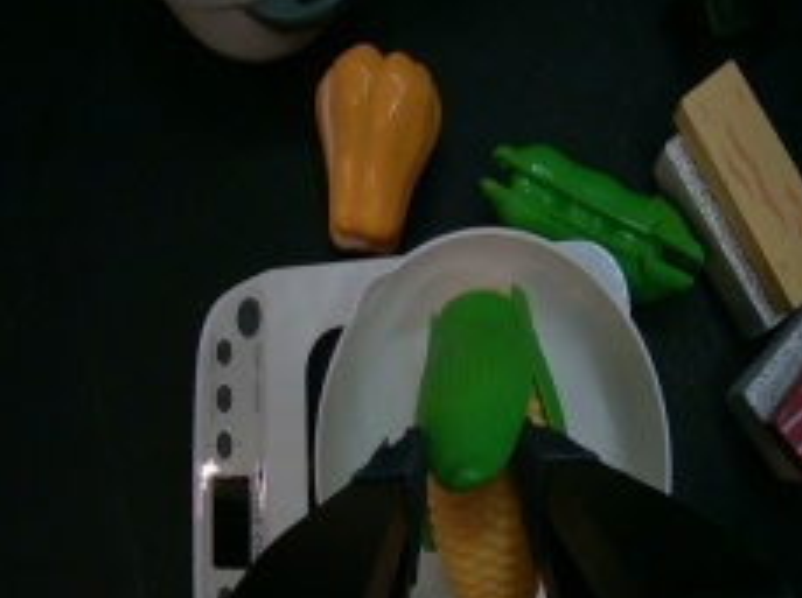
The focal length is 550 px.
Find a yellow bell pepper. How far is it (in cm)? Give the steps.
Location: (376, 117)
Edge pixels: (323, 150), (432, 150)
Span in the image = 432 − 323 = 109 px
Actual span ≈ 4.7 cm
Distance = focal length × actual span / span in the image = 550 × 4.7 / 109 = 23.7 cm
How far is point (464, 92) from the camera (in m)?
0.266
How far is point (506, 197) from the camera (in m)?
0.230
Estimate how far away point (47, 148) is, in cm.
29.2
